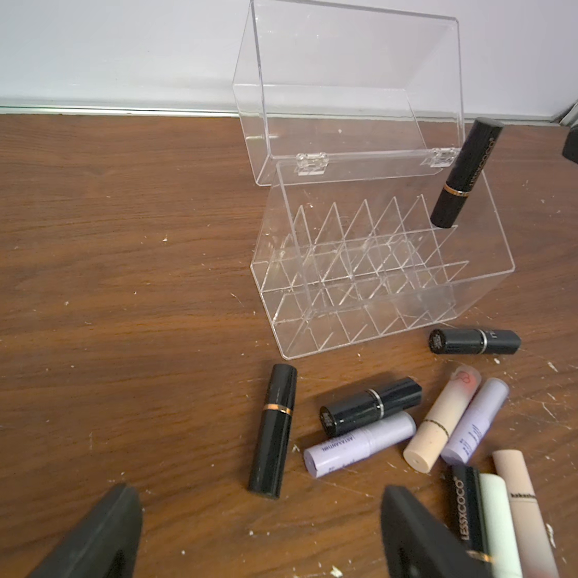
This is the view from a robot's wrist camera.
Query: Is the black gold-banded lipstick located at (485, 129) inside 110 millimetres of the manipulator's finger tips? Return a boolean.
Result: False
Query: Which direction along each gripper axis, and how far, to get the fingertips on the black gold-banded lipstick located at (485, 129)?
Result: Right 167 millimetres, up 73 millimetres, forward 215 millimetres
